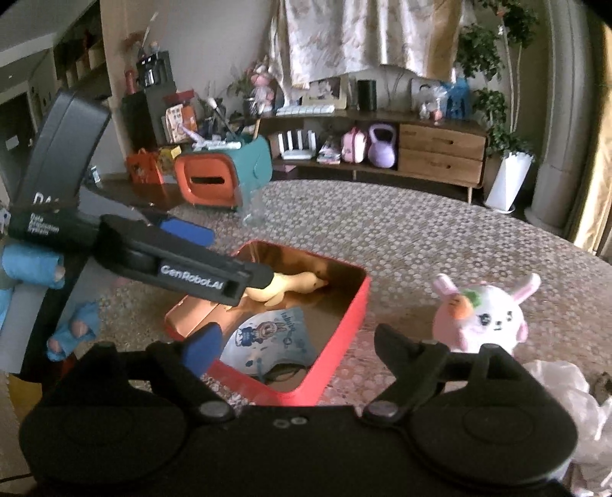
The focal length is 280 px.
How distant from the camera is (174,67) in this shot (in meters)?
1.980

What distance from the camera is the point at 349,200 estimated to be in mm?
609

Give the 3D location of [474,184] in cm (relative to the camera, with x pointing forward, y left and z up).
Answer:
(137.9, -99.6, 44.0)

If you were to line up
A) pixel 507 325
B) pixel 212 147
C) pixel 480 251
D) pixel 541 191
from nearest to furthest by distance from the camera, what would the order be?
pixel 507 325 < pixel 480 251 < pixel 212 147 < pixel 541 191

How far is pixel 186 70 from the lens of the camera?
1968mm

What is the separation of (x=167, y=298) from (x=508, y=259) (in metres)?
0.579

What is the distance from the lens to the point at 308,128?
180.2 centimetres

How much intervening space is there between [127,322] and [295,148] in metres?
1.782

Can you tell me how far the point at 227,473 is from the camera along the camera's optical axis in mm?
38

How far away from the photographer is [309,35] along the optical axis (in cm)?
141.3

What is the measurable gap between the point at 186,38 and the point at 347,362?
2716 mm

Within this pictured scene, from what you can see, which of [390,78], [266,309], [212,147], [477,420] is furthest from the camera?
[390,78]

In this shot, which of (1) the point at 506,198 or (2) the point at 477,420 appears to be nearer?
(2) the point at 477,420

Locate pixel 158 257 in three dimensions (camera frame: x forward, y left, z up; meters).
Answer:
(0.123, 0.067, 0.002)

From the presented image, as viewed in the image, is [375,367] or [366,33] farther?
[366,33]

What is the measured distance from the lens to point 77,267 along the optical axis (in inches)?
4.66

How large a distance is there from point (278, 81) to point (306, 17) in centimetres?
51.3

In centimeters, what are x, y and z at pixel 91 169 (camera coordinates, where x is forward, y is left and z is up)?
(292.7, 280.7, 122.9)

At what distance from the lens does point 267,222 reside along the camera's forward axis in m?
0.567

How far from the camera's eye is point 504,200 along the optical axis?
1.343 m

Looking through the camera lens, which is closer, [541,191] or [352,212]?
[352,212]

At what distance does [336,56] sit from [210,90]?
3.805 ft

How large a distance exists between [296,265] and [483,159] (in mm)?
1450
